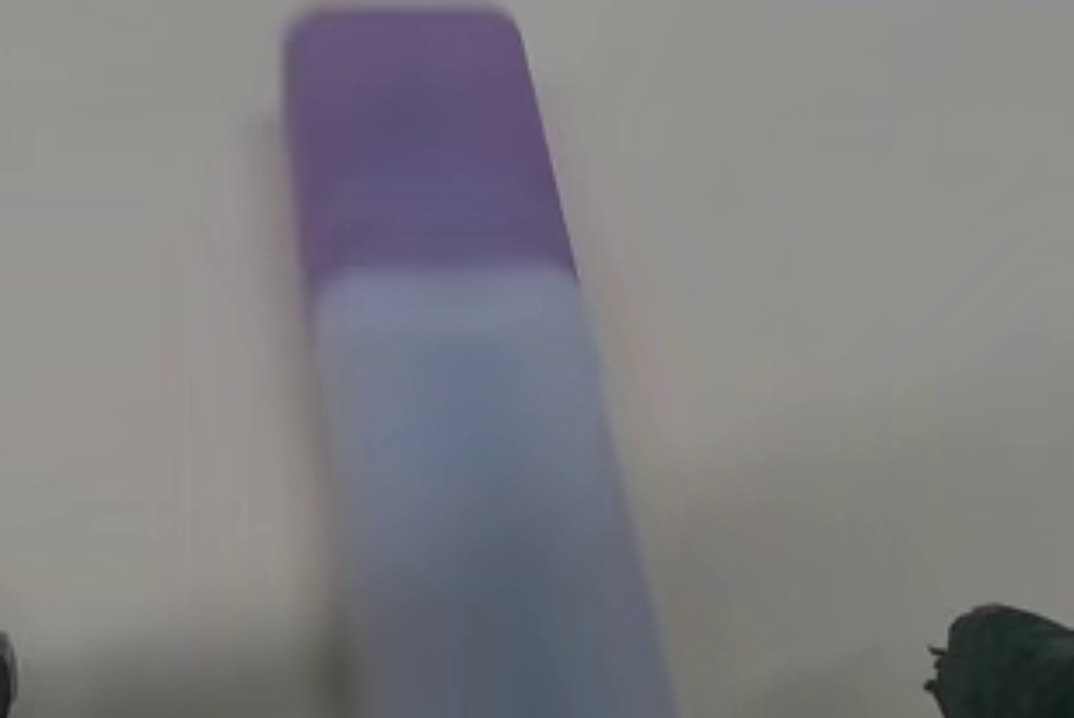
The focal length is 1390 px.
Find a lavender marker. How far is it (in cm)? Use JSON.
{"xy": [498, 653], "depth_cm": 11.6}
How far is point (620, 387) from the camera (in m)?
0.15
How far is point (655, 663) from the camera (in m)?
0.13
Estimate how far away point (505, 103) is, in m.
0.15
